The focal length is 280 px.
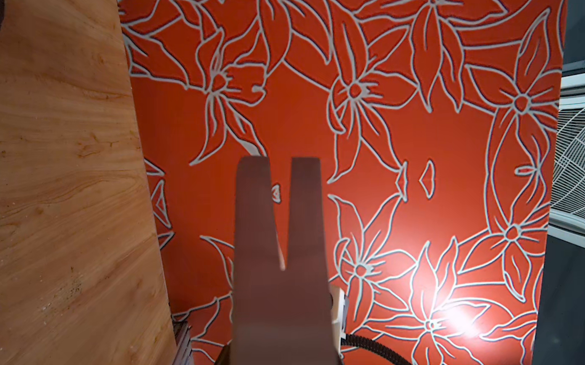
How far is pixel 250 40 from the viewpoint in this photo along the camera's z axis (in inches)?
24.25

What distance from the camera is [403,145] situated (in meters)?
0.67

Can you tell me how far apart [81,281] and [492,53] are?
866 millimetres

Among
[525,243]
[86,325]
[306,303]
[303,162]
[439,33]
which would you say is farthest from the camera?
[525,243]

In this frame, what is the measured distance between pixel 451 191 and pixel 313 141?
0.35 m

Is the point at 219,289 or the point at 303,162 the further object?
the point at 219,289

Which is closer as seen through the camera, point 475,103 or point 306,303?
point 306,303

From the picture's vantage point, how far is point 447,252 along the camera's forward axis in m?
0.72

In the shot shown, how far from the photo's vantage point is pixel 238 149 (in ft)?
2.12

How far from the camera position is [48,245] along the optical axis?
296 millimetres

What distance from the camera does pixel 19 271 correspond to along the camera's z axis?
0.26 meters

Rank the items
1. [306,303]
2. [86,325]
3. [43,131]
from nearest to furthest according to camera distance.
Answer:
[306,303], [43,131], [86,325]

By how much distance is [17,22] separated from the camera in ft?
0.95

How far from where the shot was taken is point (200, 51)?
2.007ft

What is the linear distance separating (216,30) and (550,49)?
74.5 cm

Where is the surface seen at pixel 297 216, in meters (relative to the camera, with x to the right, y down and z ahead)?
(0.002, 0.010, 0.085)

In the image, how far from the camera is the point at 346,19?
625 millimetres

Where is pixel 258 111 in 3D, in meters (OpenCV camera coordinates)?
(-0.078, -0.148, 0.638)

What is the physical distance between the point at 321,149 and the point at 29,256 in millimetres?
529

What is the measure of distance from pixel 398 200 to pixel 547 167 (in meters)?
0.37

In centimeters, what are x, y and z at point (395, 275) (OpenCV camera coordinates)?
(25.8, 22.1, 71.6)

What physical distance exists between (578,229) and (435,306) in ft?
5.41

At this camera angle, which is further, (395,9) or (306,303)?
(395,9)
